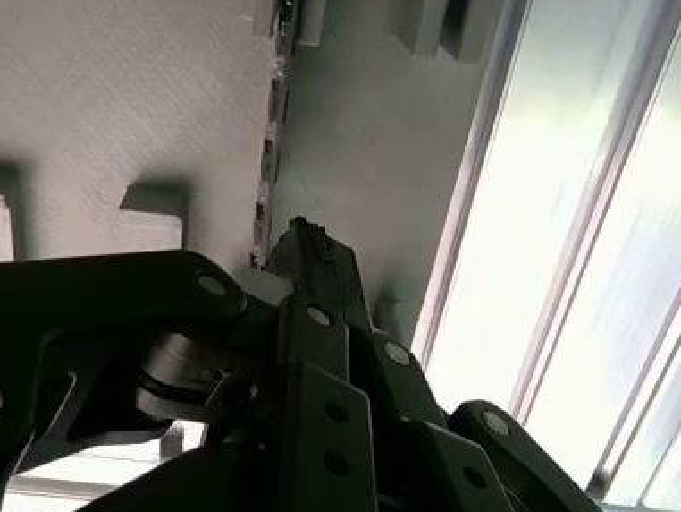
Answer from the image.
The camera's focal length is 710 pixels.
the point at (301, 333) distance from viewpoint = 0.118 m
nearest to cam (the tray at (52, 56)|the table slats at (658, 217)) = the tray
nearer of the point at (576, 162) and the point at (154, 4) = the point at (154, 4)
